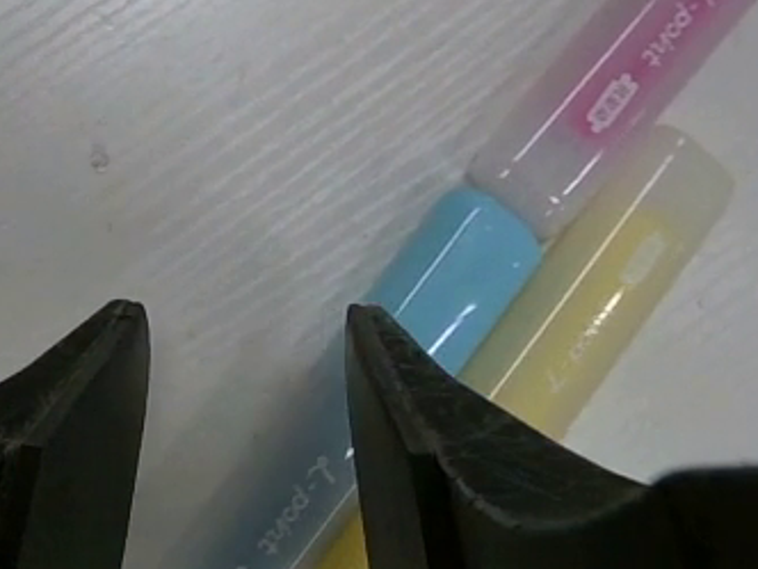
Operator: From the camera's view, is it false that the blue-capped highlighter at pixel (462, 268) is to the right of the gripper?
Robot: No
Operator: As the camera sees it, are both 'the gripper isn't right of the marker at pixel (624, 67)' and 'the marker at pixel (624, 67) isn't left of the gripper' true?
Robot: Yes
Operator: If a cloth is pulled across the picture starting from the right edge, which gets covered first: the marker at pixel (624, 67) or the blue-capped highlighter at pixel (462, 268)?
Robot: The marker
